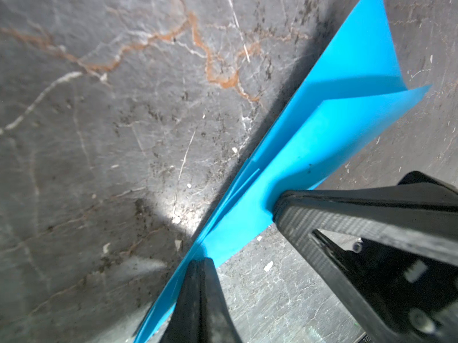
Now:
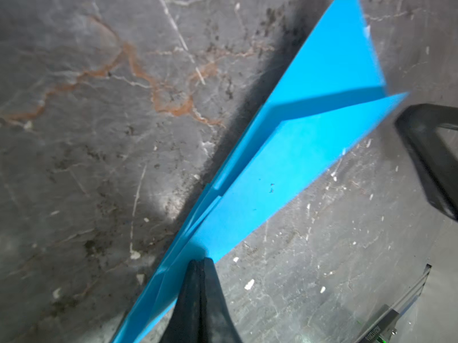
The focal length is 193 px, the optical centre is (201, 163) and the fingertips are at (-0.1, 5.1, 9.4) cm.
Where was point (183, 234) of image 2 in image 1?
[222, 204]
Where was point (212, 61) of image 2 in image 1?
[257, 41]
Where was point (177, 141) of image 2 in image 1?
[222, 112]
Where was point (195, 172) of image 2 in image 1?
[234, 145]
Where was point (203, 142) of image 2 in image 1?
[243, 117]
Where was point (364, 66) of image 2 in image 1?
[386, 59]
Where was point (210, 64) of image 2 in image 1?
[255, 43]
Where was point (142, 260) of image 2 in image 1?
[181, 226]
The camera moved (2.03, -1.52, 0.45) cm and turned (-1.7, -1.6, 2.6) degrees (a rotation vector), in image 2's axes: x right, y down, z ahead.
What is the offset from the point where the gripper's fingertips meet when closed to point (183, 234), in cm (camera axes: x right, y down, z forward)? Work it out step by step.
Same point in image 1: (222, 204)
Lens distortion: small
With the camera's turn undone = (222, 204) rotated by (1.7, 1.6, -2.6) degrees = (229, 197)
Disparity in x = 229 − 183 = 46 px
Pixels from centre = 229 − 201 = 28 px
Depth = (focal length × move right − pixels from centre × move ahead) ÷ disparity = (193 × 2.03 − 28 × 0.45) ÷ 46 = (391.79 − 12.6) ÷ 46 = 379.19 ÷ 46 = 8.2 cm
Right of the camera ≈ -0.8 cm
Down from the camera ≈ 2.8 cm
From the fingertips = (right, down, depth) − fingertips = (-0.8, 2.8, 8.2) − (-0.1, 5.1, 9.4) = (-0.7, -2.3, -1.2) cm
If I closed now, would that point be between the fingertips? no
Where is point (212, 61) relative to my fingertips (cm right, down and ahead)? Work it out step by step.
Same point in image 1: (257, 41)
Lens distortion: small
With the camera's turn undone = (257, 41) rotated by (1.7, 1.6, -2.6) degrees = (258, 29)
Disparity in x = 258 − 212 = 46 px
Pixels from centre = 258 − 201 = 57 px
Depth = (focal length × move right − pixels from centre × move ahead) ÷ disparity = (193 × 2.03 − 57 × 0.45) ÷ 46 = (391.79 − 25.65) ÷ 46 = 366.14 ÷ 46 = 8.0 cm
Right of the camera ≈ 0.5 cm
Down from the camera ≈ -3.9 cm
From the fingertips = (right, down, depth) − fingertips = (0.5, -3.9, 8.0) − (-0.1, 5.1, 9.4) = (0.6, -9.0, -1.4) cm
If I closed now, would that point be between the fingertips? no
